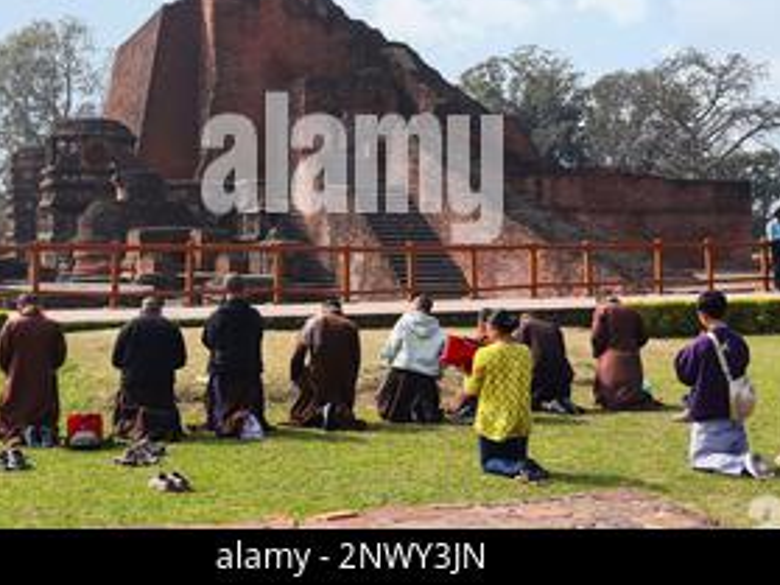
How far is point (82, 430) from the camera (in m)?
7.711
